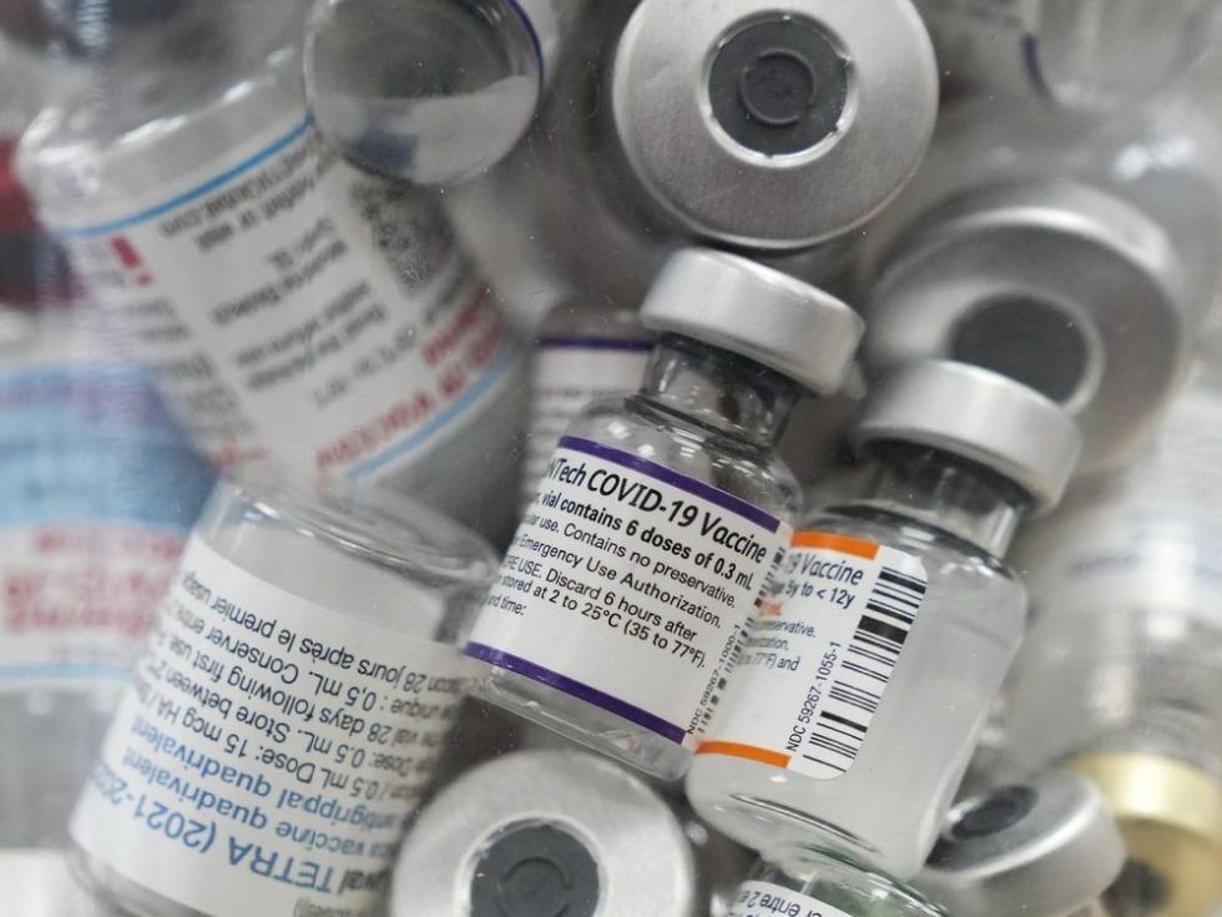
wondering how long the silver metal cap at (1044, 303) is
2.0 centimeters, roughly.
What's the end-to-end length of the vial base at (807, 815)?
About 1.5 centimeters.
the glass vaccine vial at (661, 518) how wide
Something like 1.4 centimeters.
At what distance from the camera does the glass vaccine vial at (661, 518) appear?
It's roughly 12.5 centimeters from the lens.
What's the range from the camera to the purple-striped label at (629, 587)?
About 12.5 centimeters from the camera.
